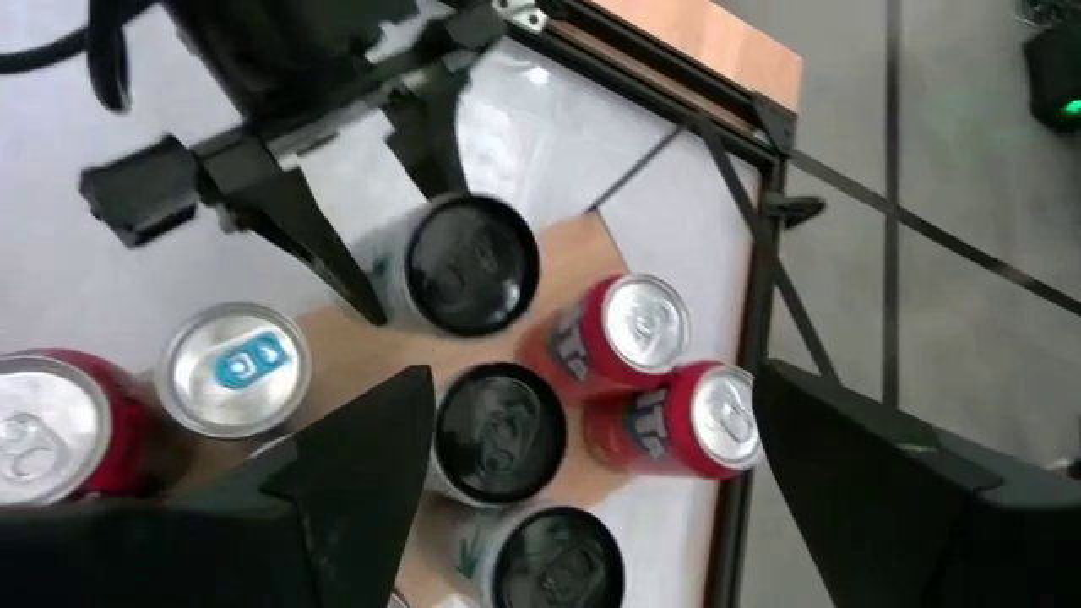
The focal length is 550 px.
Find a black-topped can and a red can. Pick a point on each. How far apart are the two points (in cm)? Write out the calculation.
Black-topped can: at (448, 260), depth ≈ 19.9 cm
Red can: at (605, 348), depth ≈ 28.2 cm
Gap across the image ≈ 7.7 cm
Depth gap = 28.2 - 19.9 = 8.3 cm
Straight-line distance = √(gap across the image² + depth gap²) = √(7.7² + 8.3²) = 11.3 cm
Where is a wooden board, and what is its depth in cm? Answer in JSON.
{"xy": [362, 353], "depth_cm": 34.9}
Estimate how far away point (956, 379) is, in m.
1.87
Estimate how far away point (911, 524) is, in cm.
7.0
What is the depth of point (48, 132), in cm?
35.8
